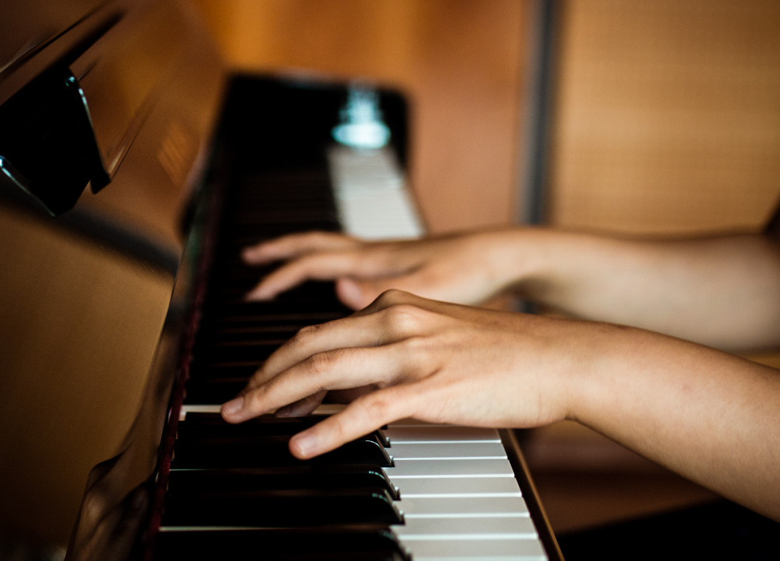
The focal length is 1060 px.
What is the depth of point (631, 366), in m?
0.459
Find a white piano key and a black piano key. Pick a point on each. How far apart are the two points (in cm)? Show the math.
White piano key: pixel (465, 527), depth ~ 40.6 cm
Black piano key: pixel (281, 507), depth ~ 40.3 cm
Difference in the image plane ~ 7.1 cm
Depth difference = 40.6 - 40.3 = 0.3 cm
Distance = sqrt(difference in the image plane**2 + depth difference**2) = sqrt(7.1**2 + 0.3**2) = 7.1 cm
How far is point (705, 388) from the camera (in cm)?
45.7
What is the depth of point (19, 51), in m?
0.468
